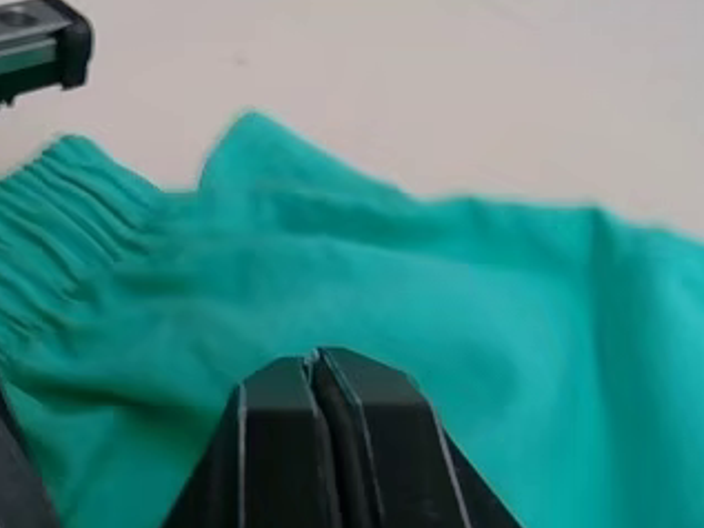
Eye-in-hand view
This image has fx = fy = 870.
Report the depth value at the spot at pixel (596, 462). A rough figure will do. Approx. 12 centimetres.
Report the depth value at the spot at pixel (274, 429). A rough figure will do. Approx. 7 centimetres.
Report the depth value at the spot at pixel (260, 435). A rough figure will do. Approx. 7 centimetres.
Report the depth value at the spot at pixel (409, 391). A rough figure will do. Approx. 8 centimetres.
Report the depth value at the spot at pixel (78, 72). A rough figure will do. Approx. 14 centimetres.
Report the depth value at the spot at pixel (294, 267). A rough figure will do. Approx. 15 centimetres.
